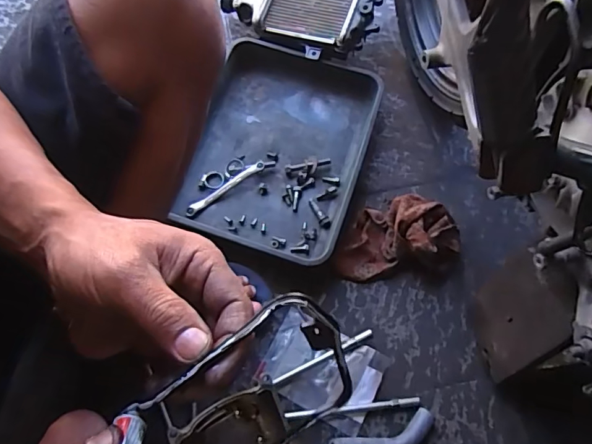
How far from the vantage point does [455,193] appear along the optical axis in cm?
73.2

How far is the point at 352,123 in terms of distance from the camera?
768 mm

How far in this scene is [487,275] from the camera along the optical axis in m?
0.69

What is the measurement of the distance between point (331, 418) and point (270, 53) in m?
0.57

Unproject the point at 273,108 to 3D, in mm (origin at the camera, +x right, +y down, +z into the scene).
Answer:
(-38, -190, 774)

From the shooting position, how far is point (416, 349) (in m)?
0.64

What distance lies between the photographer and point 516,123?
23.7cm

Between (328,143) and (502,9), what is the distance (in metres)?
0.54

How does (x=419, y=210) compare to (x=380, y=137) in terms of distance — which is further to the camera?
(x=380, y=137)

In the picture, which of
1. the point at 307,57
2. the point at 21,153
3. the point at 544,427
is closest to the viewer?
the point at 21,153

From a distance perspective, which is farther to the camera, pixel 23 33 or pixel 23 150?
pixel 23 33

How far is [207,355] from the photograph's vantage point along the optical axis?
0.722ft

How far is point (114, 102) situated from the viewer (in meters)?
0.34

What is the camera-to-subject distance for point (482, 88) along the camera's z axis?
0.23 meters

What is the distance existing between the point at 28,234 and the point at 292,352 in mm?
426

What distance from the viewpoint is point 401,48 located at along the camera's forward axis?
0.85m

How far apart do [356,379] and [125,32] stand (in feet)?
1.59

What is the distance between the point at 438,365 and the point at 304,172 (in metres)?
0.34

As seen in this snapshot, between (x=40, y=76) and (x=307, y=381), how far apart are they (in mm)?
470

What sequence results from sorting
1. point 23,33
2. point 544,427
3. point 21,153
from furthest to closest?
point 544,427 > point 23,33 > point 21,153

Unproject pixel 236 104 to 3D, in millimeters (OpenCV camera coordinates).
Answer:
(-100, -198, 777)

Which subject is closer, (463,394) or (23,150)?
(23,150)

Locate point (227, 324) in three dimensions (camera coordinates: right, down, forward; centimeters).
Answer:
(-3.5, 5.2, 23.4)
